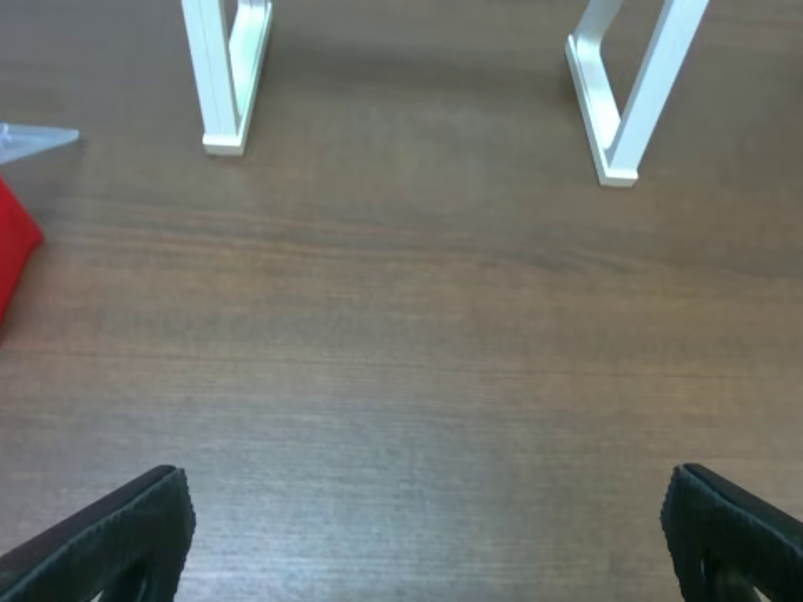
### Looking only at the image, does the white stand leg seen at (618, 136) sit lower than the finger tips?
No

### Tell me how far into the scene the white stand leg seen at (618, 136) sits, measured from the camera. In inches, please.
15.0 inches

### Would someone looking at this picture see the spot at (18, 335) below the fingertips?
No

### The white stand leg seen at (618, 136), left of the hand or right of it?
Right

